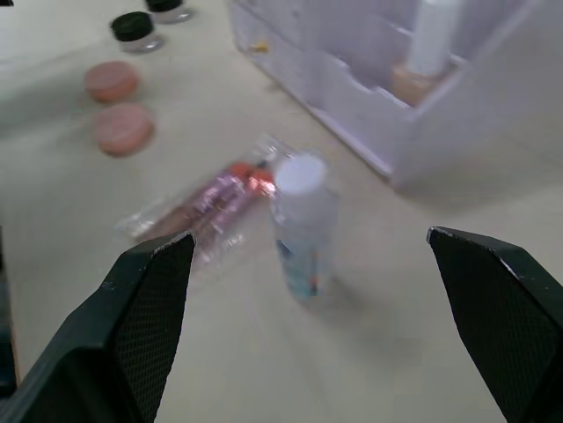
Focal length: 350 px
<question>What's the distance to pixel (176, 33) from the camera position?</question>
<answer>43.0 centimeters.</answer>
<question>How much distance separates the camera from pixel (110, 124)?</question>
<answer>31.1 centimeters, roughly.</answer>
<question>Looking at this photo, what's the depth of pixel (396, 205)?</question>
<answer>24.0 centimeters, roughly.</answer>
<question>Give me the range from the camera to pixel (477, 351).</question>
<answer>Estimated at 7.8 centimeters.</answer>
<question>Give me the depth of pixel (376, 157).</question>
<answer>About 25.4 centimeters from the camera.</answer>
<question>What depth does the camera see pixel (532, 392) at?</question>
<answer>I'd say 6.1 centimeters.</answer>
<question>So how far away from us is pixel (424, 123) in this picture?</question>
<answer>20.8 centimeters from the camera.</answer>
